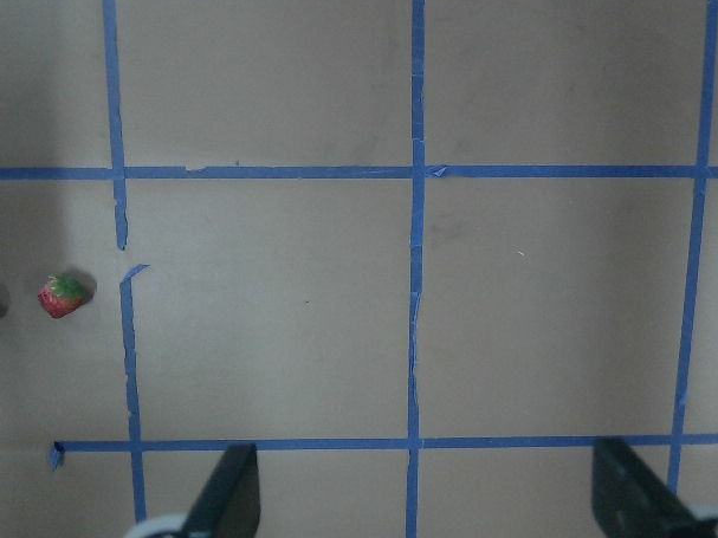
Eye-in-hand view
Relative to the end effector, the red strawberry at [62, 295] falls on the left.
